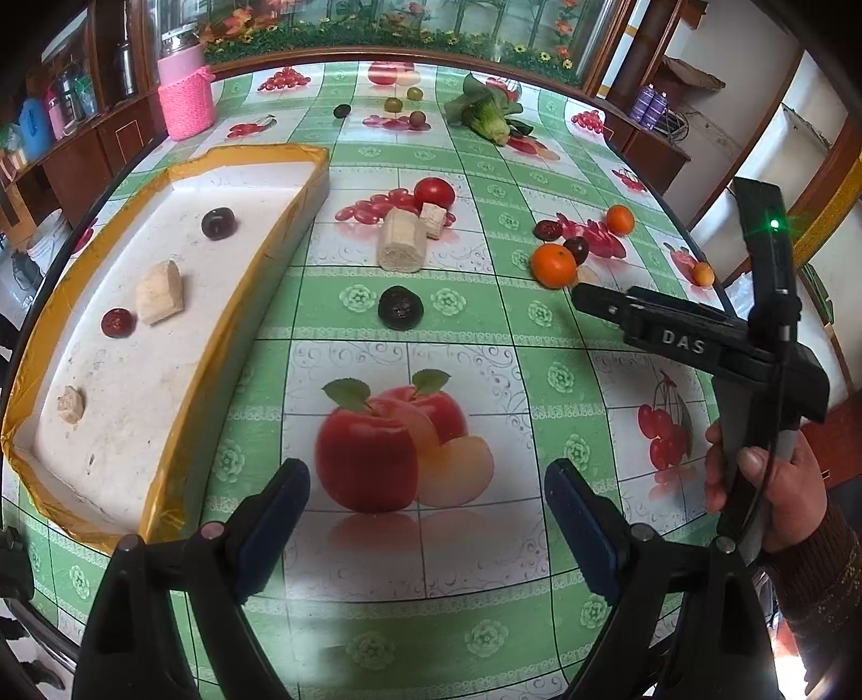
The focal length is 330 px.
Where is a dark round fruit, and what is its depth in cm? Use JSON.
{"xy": [399, 309], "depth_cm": 18.2}
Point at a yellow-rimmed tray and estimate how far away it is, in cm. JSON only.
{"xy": [160, 412], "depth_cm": 14.3}
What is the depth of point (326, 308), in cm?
19.3
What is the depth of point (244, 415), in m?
0.154
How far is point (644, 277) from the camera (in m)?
0.276
